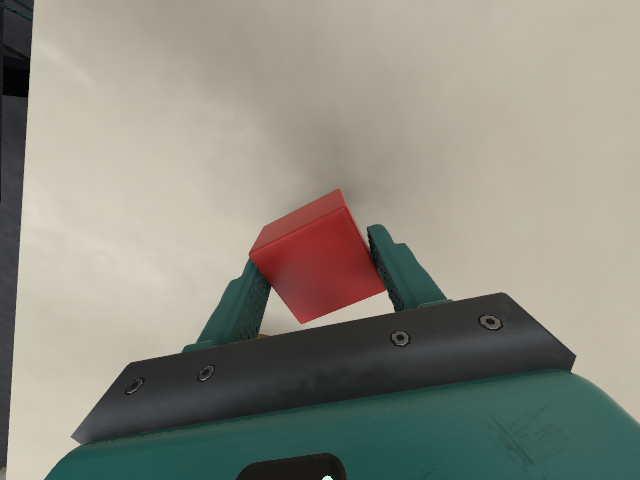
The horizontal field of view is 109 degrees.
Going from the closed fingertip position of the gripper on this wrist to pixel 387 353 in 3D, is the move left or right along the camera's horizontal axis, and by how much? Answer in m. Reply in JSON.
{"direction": "right", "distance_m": 0.016}

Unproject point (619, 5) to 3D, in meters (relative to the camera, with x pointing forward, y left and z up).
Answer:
(0.147, -0.191, 0.150)

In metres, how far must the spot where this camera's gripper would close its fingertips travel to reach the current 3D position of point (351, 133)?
0.10

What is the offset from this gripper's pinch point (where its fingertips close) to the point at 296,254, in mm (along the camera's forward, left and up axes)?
(-27, 12, -1)

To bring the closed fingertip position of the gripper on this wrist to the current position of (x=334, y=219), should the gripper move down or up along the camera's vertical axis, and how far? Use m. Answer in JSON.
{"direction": "up", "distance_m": 0.018}

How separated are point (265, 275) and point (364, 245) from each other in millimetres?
58

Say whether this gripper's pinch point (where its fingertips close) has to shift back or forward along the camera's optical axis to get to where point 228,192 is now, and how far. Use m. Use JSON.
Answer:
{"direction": "forward", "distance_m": 0.043}

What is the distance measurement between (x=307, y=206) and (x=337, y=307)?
2.60 inches

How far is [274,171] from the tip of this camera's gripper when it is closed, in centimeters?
8.1

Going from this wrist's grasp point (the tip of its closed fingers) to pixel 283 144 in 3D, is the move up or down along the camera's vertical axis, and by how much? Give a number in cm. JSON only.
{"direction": "up", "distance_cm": 8.2}

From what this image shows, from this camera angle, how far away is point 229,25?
0.15 metres

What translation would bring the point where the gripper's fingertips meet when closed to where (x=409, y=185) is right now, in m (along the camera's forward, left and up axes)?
(0.043, -0.077, 0.053)

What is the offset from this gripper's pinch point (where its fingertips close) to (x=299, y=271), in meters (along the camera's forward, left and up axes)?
(-0.022, 0.011, -0.011)

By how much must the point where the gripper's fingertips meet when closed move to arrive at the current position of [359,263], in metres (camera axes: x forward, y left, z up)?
(-0.024, -0.023, -0.006)

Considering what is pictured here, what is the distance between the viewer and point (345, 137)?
0.585ft

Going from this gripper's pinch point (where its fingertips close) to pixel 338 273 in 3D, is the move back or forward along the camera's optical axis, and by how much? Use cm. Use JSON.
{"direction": "back", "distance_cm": 2.1}

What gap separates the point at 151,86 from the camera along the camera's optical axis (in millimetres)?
162

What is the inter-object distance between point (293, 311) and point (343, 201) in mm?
74

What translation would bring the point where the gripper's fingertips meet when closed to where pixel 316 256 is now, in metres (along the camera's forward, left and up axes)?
(-0.026, 0.001, -0.002)

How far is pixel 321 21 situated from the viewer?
14.8 centimetres
